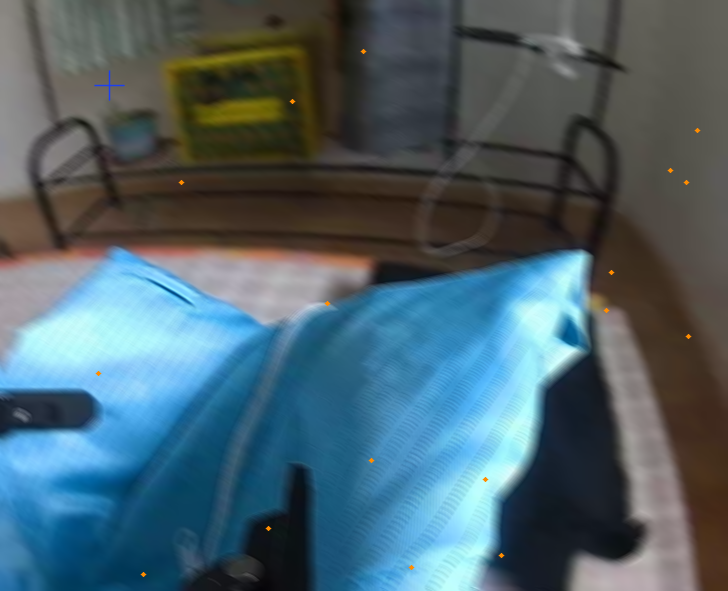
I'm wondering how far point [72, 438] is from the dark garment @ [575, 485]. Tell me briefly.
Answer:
I get 0.297 m.
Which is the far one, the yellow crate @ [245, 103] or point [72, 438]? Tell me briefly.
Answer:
The yellow crate @ [245, 103] sits farther back.
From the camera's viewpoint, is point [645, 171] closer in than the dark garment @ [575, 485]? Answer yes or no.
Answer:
No.
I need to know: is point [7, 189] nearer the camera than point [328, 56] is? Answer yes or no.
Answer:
No.
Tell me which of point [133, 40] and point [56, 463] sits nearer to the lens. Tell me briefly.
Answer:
Point [56, 463] is in front.
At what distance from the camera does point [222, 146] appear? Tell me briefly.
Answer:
0.947 m or so.
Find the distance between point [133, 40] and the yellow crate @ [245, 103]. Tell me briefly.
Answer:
Just about 0.348 m.
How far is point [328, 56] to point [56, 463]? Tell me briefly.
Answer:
I'd say 0.907 m.
